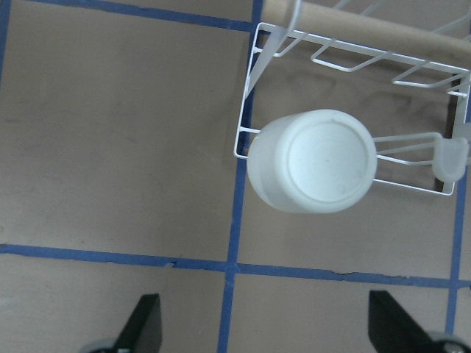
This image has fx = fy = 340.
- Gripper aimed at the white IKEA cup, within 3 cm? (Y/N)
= N
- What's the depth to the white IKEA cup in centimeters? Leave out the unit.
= 18.3
